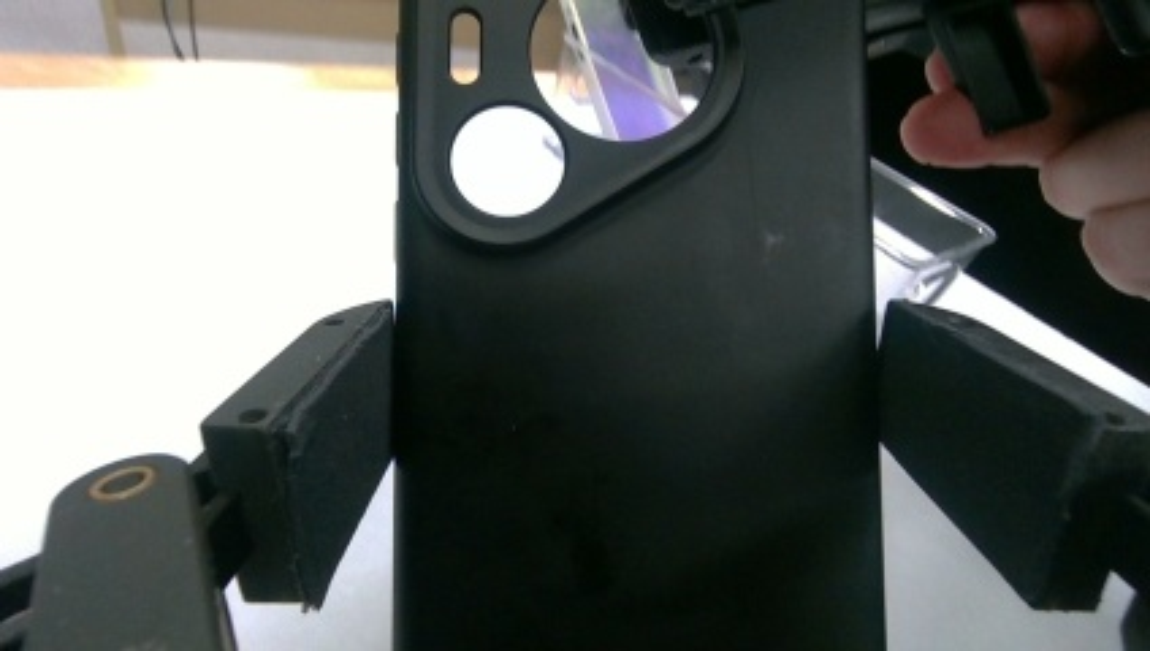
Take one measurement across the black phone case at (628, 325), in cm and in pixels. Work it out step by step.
Physical size ≈ 7.5 cm
Endpoints: (397, 325), (871, 325)
Size in pixels = 871 - 397 = 474 px
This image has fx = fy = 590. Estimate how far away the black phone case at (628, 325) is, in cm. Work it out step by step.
Distance = focal length · physical size / size in pixels = 590 · 7.5 / 474 = 9.3 cm
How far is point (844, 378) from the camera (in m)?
0.091
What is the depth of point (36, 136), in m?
0.271
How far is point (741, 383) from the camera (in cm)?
9.0
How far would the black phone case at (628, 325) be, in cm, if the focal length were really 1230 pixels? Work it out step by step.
Distance = focal length · physical size / size in pixels = 1230 · 7.5 / 474 = 19.5 cm
